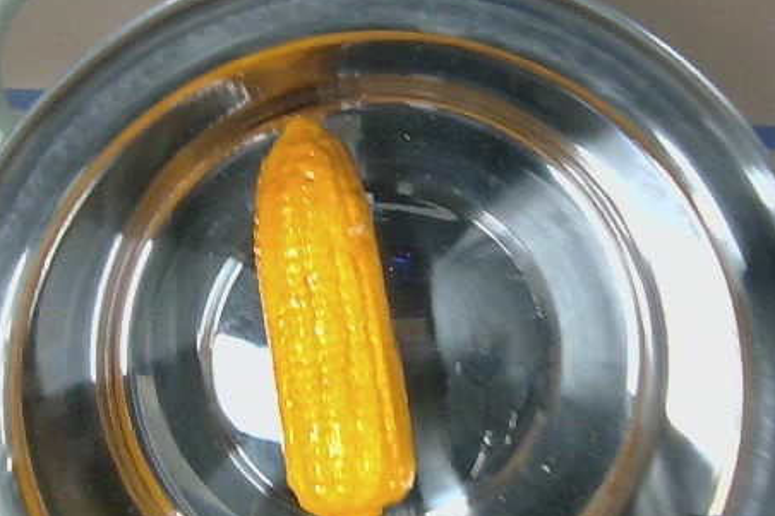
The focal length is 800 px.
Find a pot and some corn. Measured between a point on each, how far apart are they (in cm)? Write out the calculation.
Pot: pixel (614, 319), depth ≈ 28.9 cm
Corn: pixel (321, 276), depth ≈ 26.4 cm
Gap in the image plane ≈ 10.6 cm
Depth gap = 28.9 − 26.4 = 2.5 cm
Total distance = √(gap in the image plane² + depth gap²) = √(10.6² + 2.5²) = 10.9 cm
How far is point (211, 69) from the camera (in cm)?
22.8
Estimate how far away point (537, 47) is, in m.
0.215
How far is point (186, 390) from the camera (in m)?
0.306
